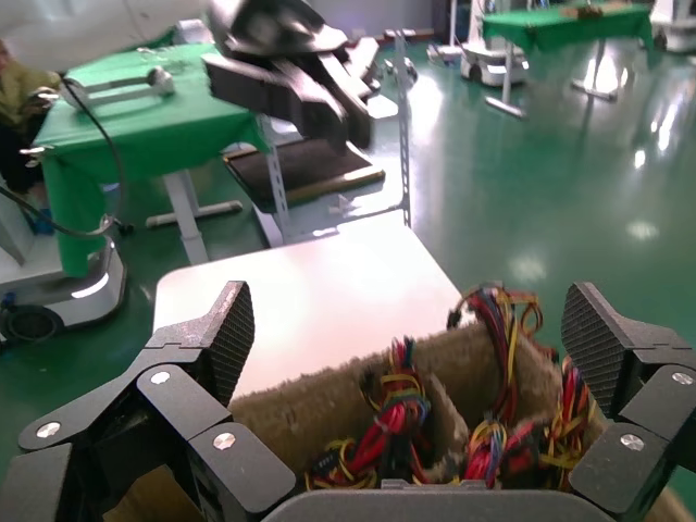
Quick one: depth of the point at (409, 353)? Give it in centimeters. 41.1
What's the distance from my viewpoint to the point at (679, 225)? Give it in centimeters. 203.5
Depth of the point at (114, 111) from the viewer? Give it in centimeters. 142.4
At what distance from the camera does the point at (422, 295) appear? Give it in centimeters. 91.0
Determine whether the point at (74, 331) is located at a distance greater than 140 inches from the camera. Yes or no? No.
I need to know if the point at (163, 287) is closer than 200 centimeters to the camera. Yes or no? Yes.
